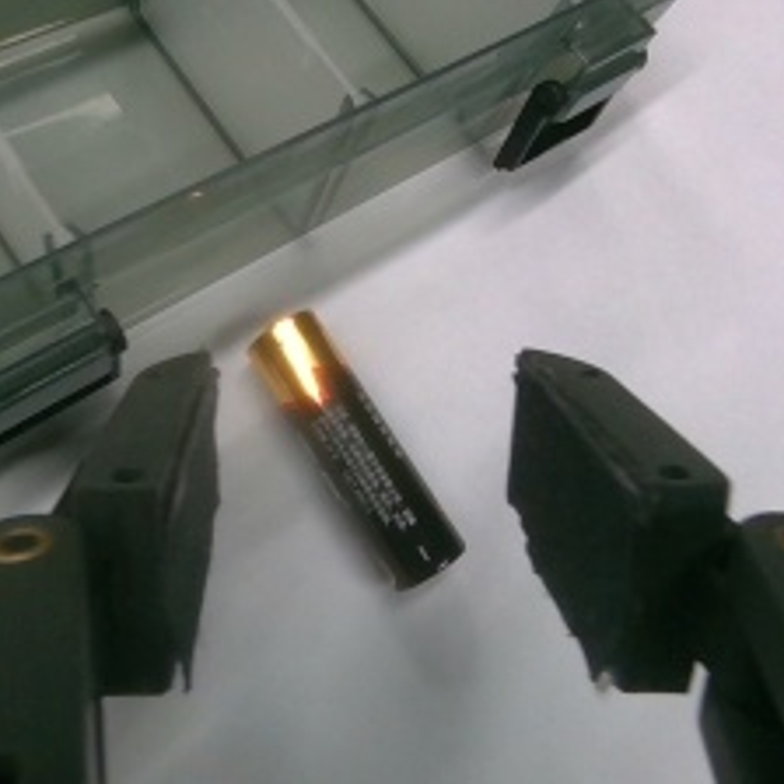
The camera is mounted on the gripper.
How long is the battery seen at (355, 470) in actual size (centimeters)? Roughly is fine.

I make the battery seen at (355, 470) about 5 centimeters.

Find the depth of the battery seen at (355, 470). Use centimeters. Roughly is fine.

Estimated at 13 centimeters.

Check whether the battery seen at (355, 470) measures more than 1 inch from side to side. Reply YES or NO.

NO

